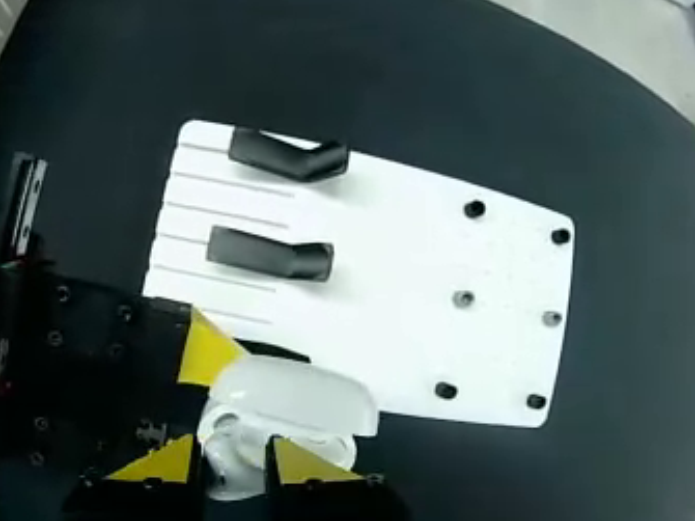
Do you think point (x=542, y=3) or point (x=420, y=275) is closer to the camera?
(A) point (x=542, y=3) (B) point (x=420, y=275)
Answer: (B) point (x=420, y=275)
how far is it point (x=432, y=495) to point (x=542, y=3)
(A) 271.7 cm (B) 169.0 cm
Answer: (B) 169.0 cm
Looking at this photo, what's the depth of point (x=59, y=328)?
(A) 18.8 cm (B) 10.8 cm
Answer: (B) 10.8 cm
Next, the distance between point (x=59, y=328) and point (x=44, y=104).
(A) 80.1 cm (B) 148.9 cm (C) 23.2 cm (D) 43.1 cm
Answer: (C) 23.2 cm
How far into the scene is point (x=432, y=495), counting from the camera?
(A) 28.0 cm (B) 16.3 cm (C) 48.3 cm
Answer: (A) 28.0 cm
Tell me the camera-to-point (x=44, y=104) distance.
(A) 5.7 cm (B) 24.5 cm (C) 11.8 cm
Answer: (B) 24.5 cm
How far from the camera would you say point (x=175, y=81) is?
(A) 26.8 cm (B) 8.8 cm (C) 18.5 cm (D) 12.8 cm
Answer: (A) 26.8 cm
